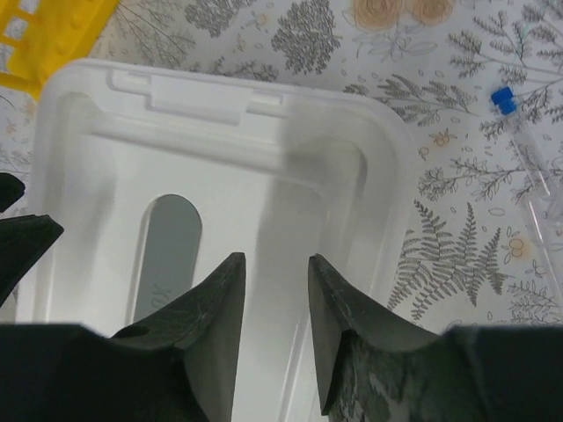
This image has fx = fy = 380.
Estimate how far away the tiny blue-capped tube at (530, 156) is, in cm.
26.8
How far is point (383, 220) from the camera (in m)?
0.155
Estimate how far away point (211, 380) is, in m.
0.078
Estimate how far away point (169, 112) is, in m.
0.189
